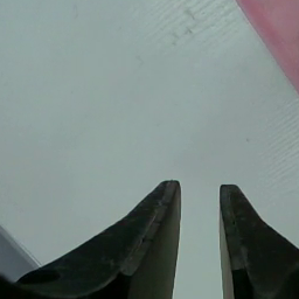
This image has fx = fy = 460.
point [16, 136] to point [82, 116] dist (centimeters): 6.1
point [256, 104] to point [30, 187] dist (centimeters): 19.7
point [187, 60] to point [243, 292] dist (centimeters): 23.7
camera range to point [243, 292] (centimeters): 6.9
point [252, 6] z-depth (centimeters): 26.4
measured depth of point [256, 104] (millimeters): 288
